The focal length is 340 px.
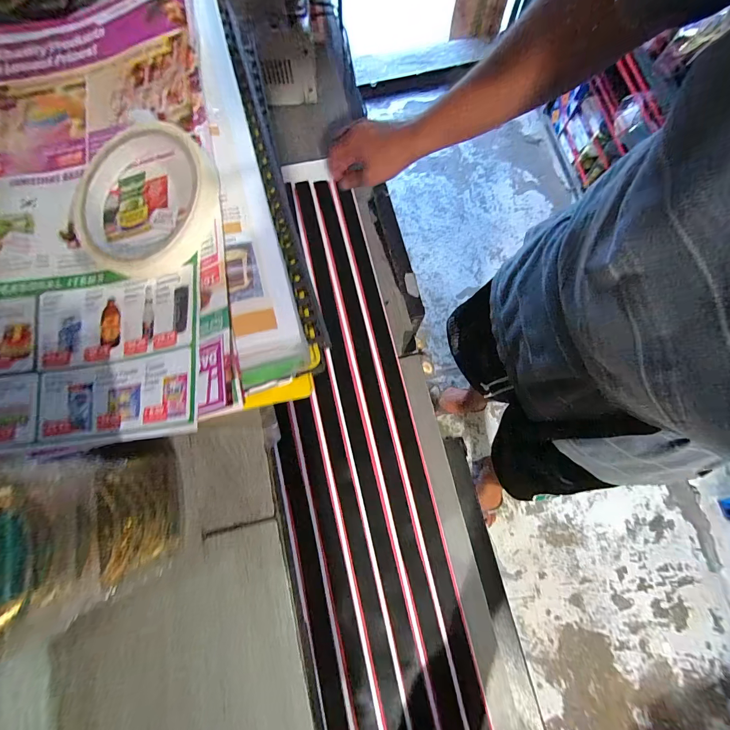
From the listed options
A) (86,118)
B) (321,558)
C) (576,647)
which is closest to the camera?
(86,118)

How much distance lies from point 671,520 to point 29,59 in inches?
72.41

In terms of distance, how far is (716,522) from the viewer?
1.209 metres

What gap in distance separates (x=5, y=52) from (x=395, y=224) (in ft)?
1.533

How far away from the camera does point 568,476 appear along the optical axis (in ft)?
1.883

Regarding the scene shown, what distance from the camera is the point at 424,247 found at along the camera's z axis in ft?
4.666

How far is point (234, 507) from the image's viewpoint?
0.217m

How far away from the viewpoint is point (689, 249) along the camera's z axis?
23.5cm

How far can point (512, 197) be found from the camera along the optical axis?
1460 mm

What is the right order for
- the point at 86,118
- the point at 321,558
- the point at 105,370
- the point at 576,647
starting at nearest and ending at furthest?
the point at 105,370 → the point at 86,118 → the point at 321,558 → the point at 576,647

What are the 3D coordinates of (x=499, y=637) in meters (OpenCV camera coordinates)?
(0.188, 0.381, 0.478)

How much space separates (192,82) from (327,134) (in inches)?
18.74

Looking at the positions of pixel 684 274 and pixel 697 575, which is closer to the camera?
pixel 684 274

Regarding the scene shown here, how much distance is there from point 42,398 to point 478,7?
85.09 inches

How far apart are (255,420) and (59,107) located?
25.7 cm

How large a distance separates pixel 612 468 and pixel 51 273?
663 mm

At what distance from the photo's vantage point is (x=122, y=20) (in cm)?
23.7

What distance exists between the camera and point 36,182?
9.06 inches

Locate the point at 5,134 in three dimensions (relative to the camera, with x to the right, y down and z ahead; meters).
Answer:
(-0.250, -0.161, 0.238)

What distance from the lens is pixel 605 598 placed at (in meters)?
1.172

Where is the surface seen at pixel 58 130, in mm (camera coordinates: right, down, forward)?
(-210, -160, 234)

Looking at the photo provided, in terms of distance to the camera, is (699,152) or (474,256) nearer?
(699,152)

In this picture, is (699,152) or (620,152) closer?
(699,152)
